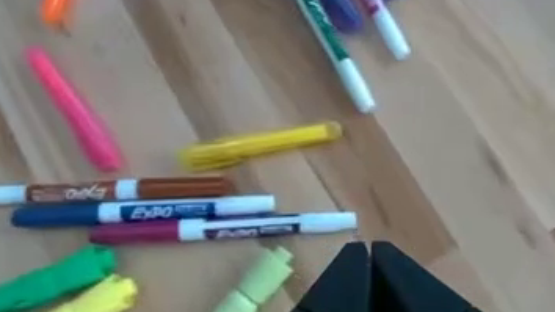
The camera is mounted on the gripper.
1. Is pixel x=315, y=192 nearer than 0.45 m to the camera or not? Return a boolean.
true
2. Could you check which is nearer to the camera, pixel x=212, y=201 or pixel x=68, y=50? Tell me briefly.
Pixel x=212, y=201 is closer to the camera.
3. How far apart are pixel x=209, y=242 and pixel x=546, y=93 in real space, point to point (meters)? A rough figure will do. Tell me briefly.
Around 0.20 m, point to point.
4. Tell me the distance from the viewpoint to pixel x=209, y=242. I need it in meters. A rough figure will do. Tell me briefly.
Approximately 0.27 m.
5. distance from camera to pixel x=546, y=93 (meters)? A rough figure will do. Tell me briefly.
Depth: 0.27 m.
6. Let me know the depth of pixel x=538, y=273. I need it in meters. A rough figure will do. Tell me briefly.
Roughly 0.24 m from the viewpoint.
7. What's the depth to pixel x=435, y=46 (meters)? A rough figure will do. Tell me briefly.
Pixel x=435, y=46 sits about 0.28 m away.
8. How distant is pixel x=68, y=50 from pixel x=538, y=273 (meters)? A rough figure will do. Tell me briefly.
~0.29 m
